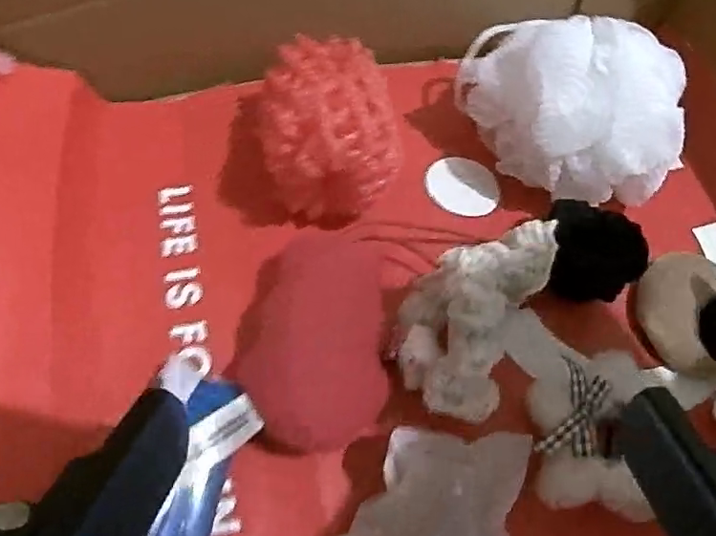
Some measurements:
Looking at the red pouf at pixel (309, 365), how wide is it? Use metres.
Roughly 0.042 metres.
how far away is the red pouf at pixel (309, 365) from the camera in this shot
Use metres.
Roughly 0.167 metres.
